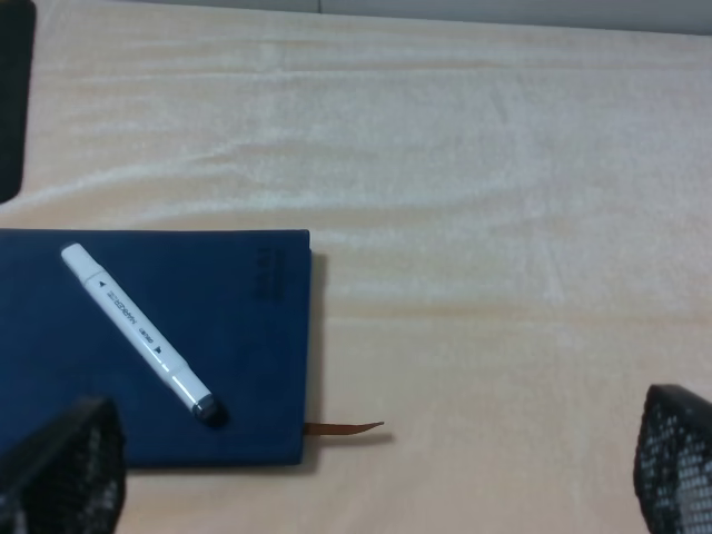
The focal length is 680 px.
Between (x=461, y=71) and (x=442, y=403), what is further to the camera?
(x=461, y=71)

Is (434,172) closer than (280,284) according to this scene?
No

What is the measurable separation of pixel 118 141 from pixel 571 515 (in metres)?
0.408

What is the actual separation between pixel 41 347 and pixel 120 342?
0.149 feet

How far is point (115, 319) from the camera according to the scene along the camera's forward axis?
0.392 meters

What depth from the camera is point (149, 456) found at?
14.09 inches

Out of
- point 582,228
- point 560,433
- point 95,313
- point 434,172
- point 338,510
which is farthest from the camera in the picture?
point 434,172

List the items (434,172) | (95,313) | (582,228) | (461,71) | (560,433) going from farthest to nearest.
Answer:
(461,71) → (434,172) → (582,228) → (95,313) → (560,433)

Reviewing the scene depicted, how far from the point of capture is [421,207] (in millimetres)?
487

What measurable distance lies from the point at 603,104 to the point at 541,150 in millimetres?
83

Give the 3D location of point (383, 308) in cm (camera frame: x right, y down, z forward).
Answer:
(1.6, 2.6, 43.2)

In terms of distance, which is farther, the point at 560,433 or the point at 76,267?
the point at 76,267

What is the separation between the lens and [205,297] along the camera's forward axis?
0.415 m

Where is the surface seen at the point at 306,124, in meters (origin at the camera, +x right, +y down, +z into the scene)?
(-0.042, -0.114, 0.541)

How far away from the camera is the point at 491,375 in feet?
1.322

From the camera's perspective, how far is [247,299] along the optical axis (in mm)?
414

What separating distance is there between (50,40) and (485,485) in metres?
0.523

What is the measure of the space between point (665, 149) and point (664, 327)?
0.170 metres

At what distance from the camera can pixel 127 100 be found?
21.85 inches

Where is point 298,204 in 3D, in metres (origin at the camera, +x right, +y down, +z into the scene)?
(-0.043, -0.046, 0.488)

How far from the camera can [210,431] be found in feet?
1.198

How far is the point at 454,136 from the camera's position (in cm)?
53.4

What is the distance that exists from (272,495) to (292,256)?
5.85 inches
